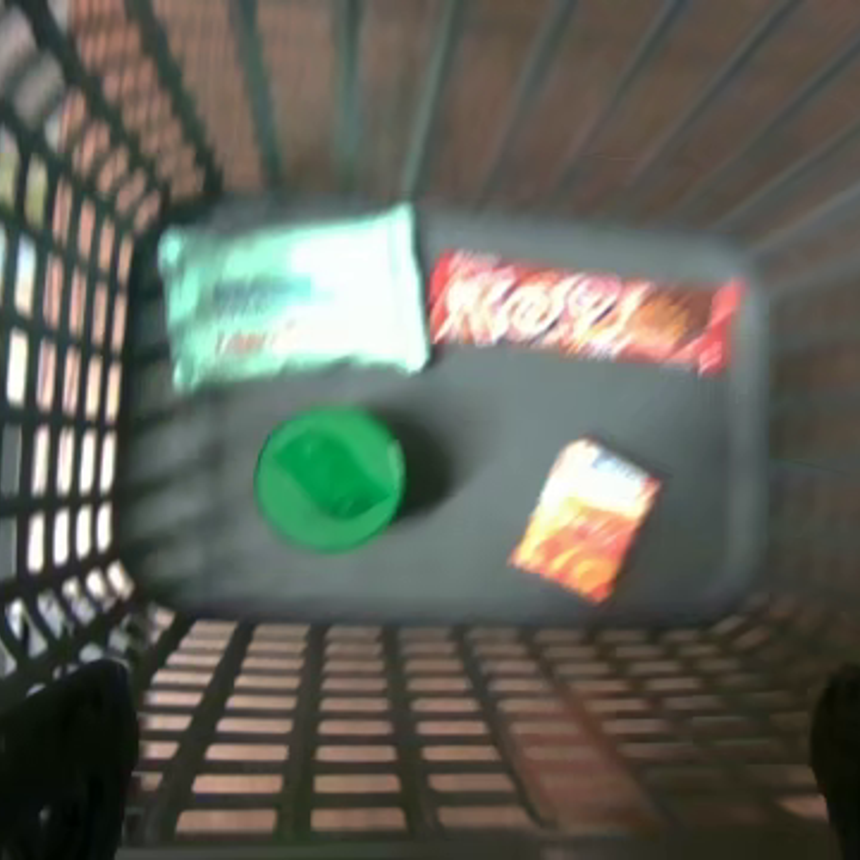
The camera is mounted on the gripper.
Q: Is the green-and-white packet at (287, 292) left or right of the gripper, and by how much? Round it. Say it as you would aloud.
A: left by nine centimetres
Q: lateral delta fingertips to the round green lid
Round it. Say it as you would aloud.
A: left by six centimetres
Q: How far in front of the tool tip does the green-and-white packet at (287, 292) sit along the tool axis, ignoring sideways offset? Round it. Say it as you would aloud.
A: thirty-two centimetres
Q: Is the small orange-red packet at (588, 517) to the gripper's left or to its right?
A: right
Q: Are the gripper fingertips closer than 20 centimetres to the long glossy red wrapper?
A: no
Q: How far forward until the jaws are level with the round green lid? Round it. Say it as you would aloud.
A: twenty-two centimetres
